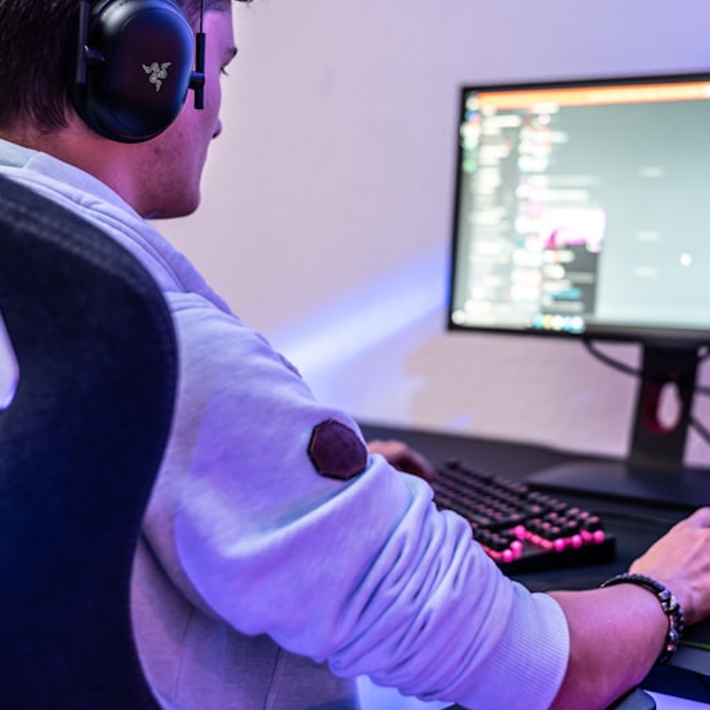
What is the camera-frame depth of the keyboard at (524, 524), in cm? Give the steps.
Edge pixels: (433, 486), (612, 559)
Real size across the line of sight ≈ 17.7 cm
Size in the image = sqrt((612 - 433)^2 + (559 - 486)^2) = 193 px
Focal length ≈ 1160 px
Distance from the camera = focal length * real size / size in the image = 1160 * 17.7 / 193 = 106.4 cm
